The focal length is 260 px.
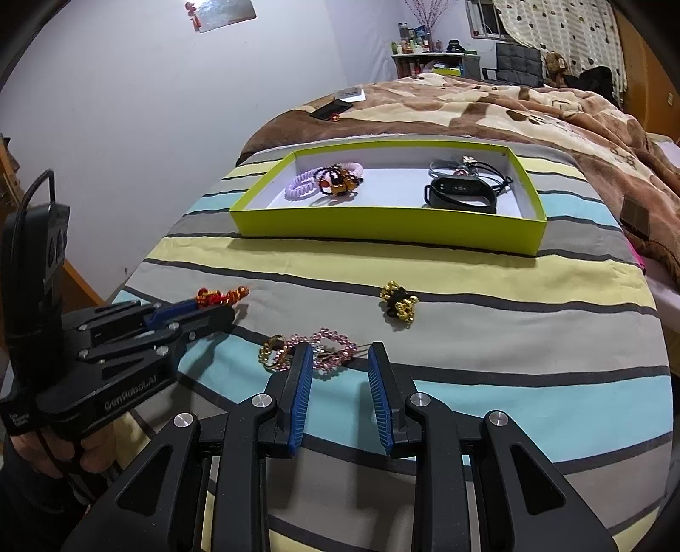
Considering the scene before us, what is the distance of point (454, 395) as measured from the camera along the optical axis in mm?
117

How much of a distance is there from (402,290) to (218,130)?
5.221ft

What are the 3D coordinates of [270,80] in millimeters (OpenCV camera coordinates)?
(-433, -1315, 1257)

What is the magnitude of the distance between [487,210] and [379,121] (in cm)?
62.7

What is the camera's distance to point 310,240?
0.227 meters

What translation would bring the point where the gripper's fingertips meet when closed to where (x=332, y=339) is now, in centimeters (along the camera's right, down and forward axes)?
(-0.5, -0.5, 2.1)

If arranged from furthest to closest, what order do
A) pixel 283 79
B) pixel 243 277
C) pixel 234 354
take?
pixel 283 79, pixel 243 277, pixel 234 354

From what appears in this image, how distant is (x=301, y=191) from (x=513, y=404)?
10.92 inches

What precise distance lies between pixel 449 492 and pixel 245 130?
1748mm

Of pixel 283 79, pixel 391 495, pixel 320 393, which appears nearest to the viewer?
pixel 391 495

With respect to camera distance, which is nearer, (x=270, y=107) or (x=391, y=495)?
(x=391, y=495)

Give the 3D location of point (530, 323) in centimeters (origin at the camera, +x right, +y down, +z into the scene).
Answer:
(11.8, 2.3, 12.8)

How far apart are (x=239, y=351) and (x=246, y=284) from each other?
6.4cm

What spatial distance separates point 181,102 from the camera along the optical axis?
976 mm

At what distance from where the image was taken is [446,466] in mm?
50

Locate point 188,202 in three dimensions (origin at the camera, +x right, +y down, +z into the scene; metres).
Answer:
(-0.889, -0.492, 1.315)

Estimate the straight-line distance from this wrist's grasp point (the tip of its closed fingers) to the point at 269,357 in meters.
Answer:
0.054

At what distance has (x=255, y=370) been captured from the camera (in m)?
0.154

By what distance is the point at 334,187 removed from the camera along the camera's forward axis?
9.92 inches

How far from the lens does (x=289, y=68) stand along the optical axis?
1.277 m

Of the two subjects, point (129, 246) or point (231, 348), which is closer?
point (231, 348)

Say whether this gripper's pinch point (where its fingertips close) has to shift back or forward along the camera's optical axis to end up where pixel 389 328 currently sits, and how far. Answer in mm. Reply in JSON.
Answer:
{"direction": "forward", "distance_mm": 25}

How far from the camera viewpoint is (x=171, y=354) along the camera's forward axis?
11.0 cm

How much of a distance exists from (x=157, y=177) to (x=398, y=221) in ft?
4.912

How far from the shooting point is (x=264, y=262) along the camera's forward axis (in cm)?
22.4

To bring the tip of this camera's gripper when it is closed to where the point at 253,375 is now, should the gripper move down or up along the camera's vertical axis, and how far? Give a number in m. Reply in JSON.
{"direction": "down", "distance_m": 0.020}

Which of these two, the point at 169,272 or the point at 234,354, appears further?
the point at 169,272
